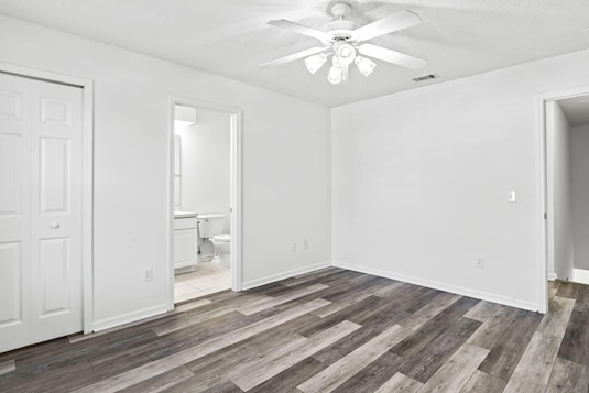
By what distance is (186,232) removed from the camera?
480cm

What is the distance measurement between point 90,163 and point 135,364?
1.66m

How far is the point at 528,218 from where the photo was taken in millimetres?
3262

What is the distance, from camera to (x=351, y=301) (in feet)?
11.8

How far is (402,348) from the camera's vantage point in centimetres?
256

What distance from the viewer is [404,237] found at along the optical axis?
4.30 metres

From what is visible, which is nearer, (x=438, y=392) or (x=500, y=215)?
(x=438, y=392)

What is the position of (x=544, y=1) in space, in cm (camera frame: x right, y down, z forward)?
(166, -130, 211)

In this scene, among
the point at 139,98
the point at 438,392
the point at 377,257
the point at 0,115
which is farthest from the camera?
the point at 377,257

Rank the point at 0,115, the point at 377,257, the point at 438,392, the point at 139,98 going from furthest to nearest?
the point at 377,257, the point at 139,98, the point at 0,115, the point at 438,392

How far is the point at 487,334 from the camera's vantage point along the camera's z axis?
2782 mm

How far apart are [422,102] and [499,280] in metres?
2.22

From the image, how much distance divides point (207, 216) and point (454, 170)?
3776 mm

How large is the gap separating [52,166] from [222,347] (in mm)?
1982

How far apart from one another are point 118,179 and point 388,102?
3.36m

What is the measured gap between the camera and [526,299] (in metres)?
3.29

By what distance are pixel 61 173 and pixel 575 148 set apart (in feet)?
27.0

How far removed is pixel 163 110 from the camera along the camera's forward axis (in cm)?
329

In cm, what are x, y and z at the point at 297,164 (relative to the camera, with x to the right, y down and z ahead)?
(5, -45, 465)

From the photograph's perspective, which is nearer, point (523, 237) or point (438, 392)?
point (438, 392)

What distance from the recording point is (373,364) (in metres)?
2.34

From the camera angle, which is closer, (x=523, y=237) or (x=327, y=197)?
(x=523, y=237)

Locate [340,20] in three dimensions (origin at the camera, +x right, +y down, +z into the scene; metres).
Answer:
(0.32, -1.22, 2.25)
